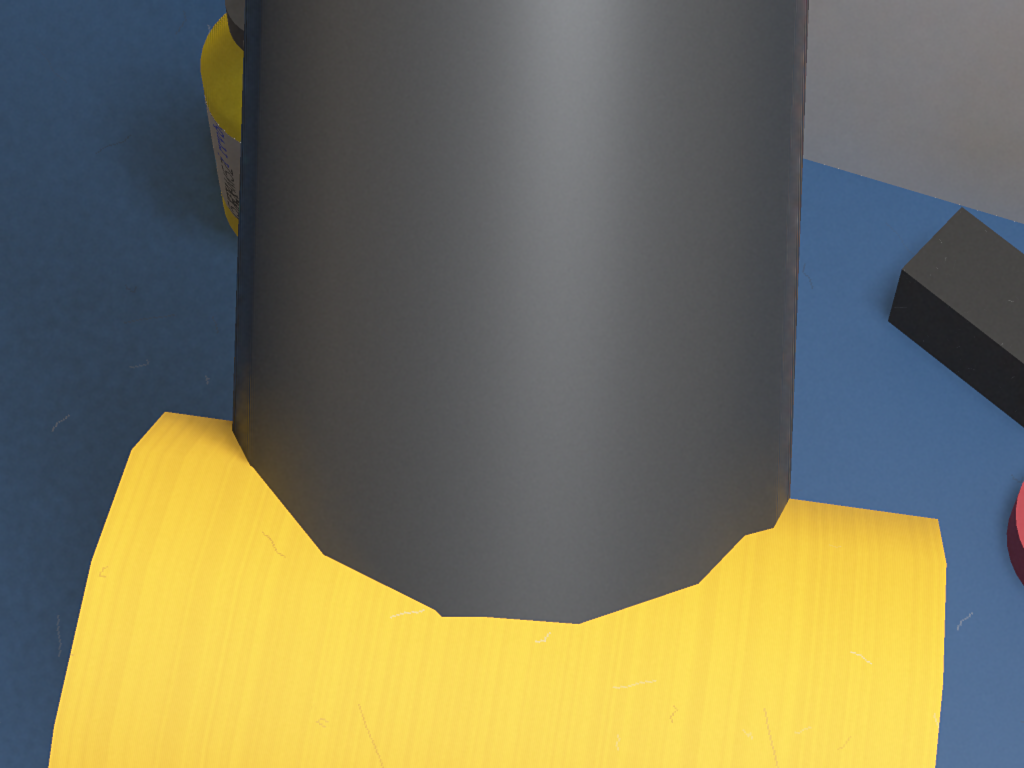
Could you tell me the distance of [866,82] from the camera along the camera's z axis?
98.0cm

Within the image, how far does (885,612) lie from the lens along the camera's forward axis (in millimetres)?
390

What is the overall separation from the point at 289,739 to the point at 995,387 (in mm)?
639

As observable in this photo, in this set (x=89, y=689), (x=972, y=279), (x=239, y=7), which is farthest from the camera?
(x=972, y=279)

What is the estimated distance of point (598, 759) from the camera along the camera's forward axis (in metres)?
0.38

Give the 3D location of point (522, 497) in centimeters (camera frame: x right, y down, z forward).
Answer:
(0.1, 1.4, 38.3)

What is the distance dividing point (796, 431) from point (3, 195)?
279 mm

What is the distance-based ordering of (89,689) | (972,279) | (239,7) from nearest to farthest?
(89,689) < (239,7) < (972,279)

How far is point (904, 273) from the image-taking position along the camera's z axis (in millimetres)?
976

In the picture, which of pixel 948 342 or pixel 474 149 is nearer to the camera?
pixel 474 149

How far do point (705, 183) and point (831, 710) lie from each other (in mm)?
69

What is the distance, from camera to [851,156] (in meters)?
1.02

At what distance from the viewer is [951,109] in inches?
38.48

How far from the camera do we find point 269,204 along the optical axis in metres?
0.40

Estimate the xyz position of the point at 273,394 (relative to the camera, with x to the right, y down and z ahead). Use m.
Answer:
(-0.031, 0.001, 0.399)

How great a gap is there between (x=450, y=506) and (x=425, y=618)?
0.048 feet

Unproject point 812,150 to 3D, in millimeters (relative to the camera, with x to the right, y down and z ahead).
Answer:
(102, -79, 1029)

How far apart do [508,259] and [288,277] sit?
0.106ft

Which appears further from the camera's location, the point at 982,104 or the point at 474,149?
the point at 982,104

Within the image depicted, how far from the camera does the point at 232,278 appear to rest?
1.01 metres

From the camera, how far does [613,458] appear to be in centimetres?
38.5

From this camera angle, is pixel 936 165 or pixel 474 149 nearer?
pixel 474 149

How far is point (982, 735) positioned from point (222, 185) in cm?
30.3
